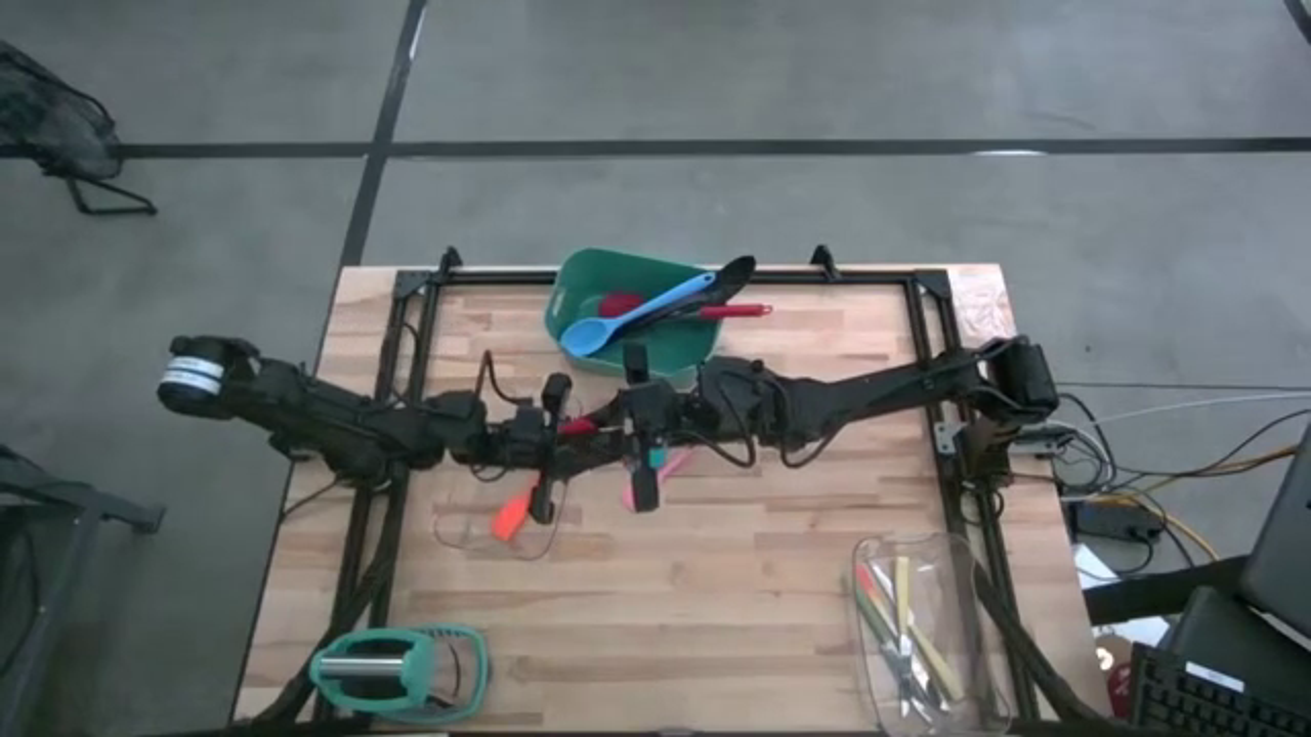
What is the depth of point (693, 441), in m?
0.722
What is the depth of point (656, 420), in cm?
65.8
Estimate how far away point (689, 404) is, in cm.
72.0
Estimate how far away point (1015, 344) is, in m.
0.699
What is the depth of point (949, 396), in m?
0.662
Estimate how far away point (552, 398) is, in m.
0.809
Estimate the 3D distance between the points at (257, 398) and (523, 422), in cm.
28.3
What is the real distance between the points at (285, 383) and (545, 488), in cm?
31.0
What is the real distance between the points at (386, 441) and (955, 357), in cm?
65.4
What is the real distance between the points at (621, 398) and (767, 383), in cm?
16.5
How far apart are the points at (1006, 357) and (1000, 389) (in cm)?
3.5
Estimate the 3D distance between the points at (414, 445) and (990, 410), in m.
0.655
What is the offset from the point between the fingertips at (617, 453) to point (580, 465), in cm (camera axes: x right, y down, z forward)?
-4.6, 1.6, 0.7
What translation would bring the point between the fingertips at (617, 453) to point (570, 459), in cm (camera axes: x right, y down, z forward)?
-5.6, 0.6, -1.3
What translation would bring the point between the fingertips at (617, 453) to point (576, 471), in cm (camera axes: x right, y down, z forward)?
-5.1, 2.4, 1.3
